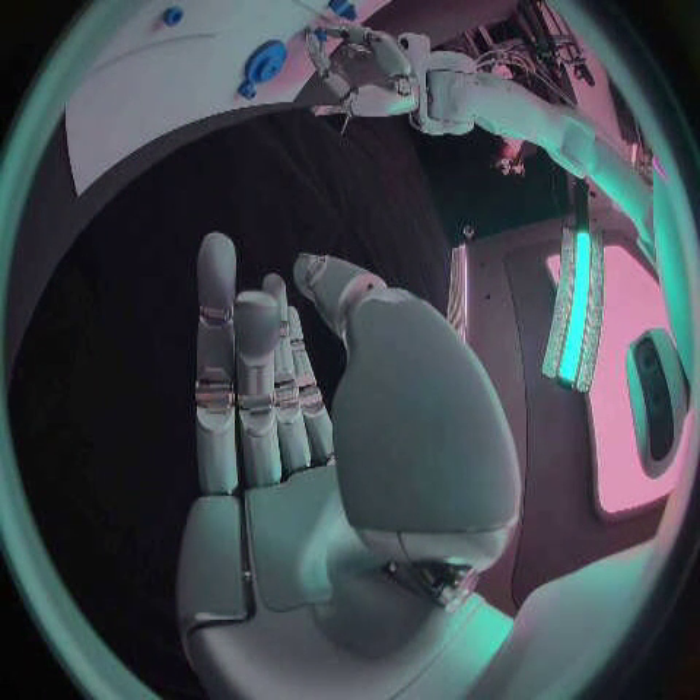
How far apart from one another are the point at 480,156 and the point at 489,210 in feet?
1.977

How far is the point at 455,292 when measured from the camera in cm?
215.5

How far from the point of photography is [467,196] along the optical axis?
194.9 centimetres

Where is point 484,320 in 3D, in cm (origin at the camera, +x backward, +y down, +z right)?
(-169.2, -23.0, 142.0)

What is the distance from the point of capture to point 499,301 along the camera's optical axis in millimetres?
1652

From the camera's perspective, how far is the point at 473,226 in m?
2.185

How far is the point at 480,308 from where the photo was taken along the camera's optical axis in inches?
70.59

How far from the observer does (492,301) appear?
1715 mm

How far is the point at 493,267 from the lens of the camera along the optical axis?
6.135 ft

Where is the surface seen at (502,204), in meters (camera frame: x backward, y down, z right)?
(-1.795, -1.491, 2.039)

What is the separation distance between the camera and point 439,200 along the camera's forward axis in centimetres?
214.5

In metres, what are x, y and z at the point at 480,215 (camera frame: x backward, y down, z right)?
(-2.031, -1.432, 1.815)

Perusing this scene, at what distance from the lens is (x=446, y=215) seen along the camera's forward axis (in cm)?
224.0
